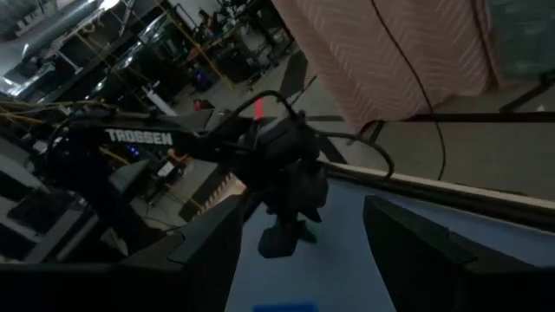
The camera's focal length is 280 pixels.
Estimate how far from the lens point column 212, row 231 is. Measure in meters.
0.073 meters

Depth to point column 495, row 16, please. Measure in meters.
1.313 meters

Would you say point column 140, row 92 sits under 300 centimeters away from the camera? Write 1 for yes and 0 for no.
0

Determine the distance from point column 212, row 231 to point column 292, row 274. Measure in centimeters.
46.4 centimeters

